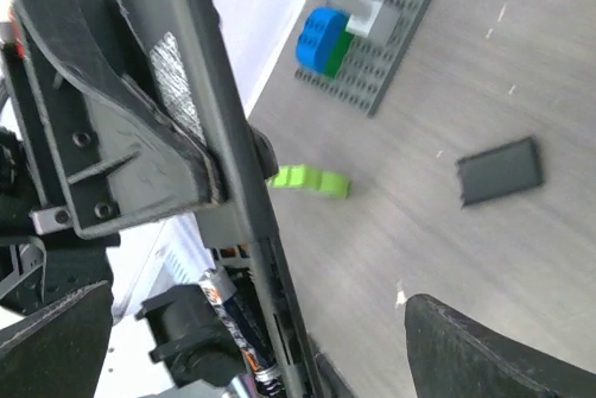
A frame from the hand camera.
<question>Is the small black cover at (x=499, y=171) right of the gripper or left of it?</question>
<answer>Right.</answer>
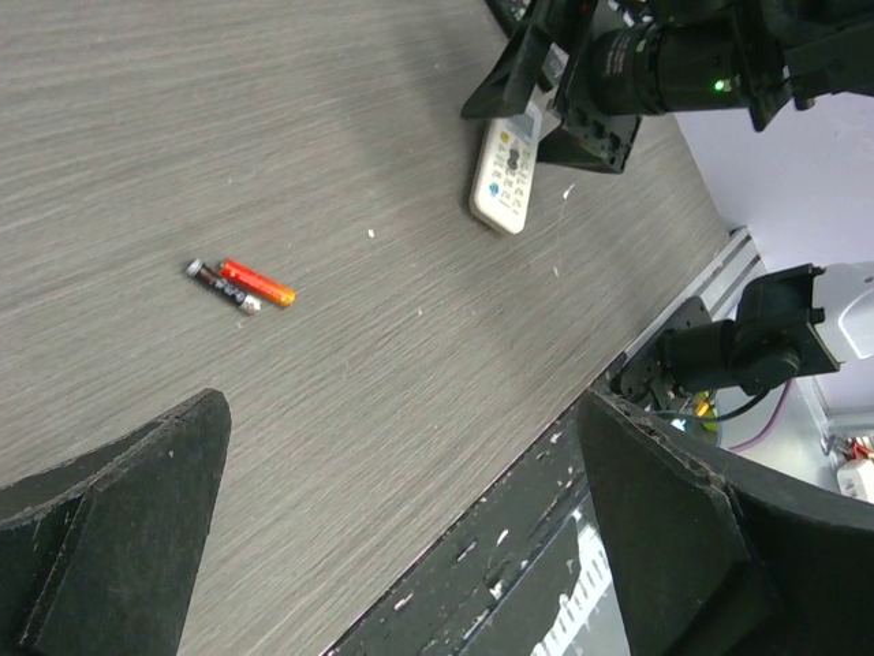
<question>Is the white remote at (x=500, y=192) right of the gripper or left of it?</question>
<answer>Right.</answer>
